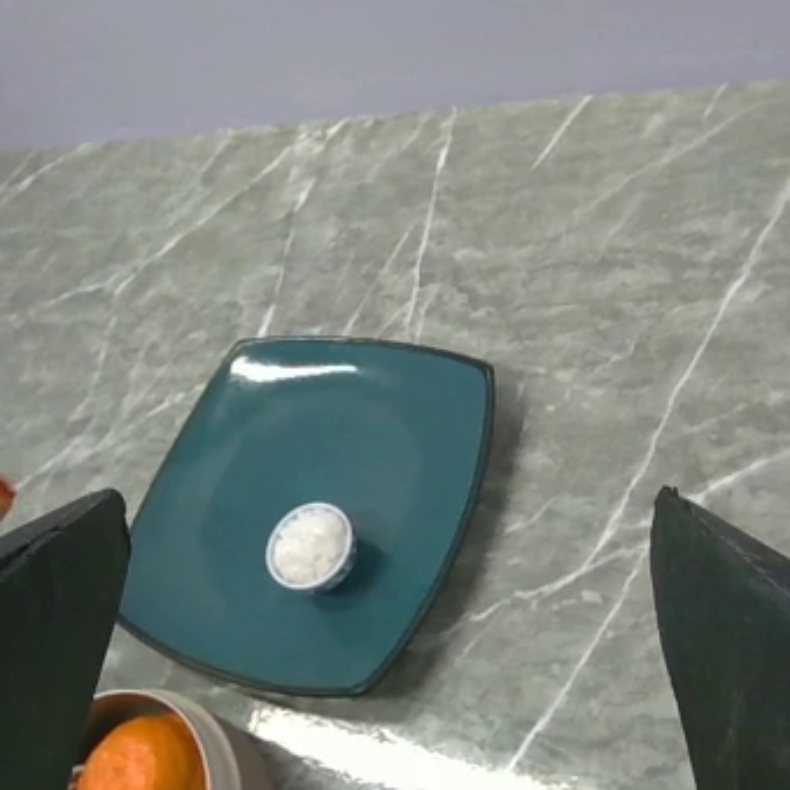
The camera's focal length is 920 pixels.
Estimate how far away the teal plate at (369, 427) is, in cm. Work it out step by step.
Real size ~ 18.6 cm
Edges: (240, 684), (367, 341)
Size in pixels = sqrt((367 - 240)**2 + (684 - 341)**2) = 366 px
Distance = focal length * real size / size in pixels = 920 * 18.6 / 366 = 46.8 cm
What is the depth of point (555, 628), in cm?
38.7
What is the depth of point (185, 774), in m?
0.363
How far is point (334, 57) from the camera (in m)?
0.618
